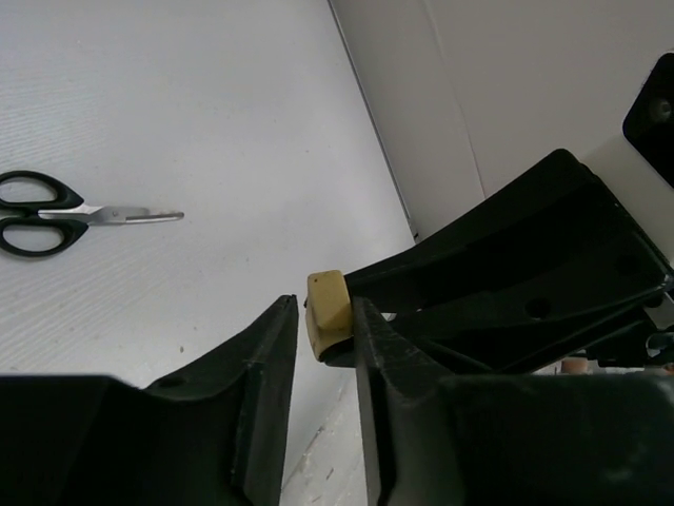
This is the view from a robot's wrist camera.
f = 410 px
Let me check the distance from point (57, 202) to point (354, 241). (Unit: centimetres) No need to be exact.
Answer: 44cm
Along the viewing direction, how far away is point (205, 129) in centimetres? No need to be exact.
Answer: 46cm
Distance of point (559, 254) from the lens in centimetres? No need to be exact.
Answer: 16cm
Point (354, 241) vs point (57, 202): is the first one farther from the camera?
Answer: yes
What's nearer the camera in this picture, point (578, 316) or point (61, 117)?
Answer: point (578, 316)
